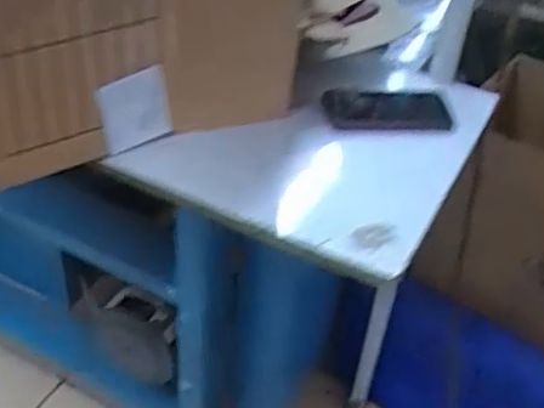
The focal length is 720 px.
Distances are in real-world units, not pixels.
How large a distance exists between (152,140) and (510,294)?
2.271 feet

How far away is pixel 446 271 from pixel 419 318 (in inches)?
4.74

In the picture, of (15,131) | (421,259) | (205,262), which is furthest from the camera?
(421,259)

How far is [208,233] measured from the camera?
0.97 meters

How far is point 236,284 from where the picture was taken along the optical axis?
1059 millimetres

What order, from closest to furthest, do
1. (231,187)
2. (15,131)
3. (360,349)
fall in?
(15,131) < (231,187) < (360,349)

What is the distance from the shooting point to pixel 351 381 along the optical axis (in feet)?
4.80

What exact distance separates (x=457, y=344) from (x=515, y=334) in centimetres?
10.4

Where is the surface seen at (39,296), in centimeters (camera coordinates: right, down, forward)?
(-48.0, 19.2, 147.0)

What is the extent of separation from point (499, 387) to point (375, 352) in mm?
231

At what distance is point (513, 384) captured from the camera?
1265 millimetres

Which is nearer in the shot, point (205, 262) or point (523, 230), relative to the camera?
point (205, 262)

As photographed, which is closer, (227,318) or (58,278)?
(227,318)

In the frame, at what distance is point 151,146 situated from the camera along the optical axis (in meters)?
0.84

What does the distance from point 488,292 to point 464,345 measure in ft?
0.39

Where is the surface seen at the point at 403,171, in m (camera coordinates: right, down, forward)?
(0.163, -0.040, 0.900)

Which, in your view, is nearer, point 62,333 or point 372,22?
point 372,22

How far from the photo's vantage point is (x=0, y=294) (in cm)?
149.5

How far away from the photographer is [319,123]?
0.91m

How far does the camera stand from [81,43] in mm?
709

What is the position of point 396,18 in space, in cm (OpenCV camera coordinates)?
(17.7, -26.3, 103.2)

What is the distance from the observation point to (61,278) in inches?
56.62

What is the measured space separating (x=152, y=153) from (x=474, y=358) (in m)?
0.74
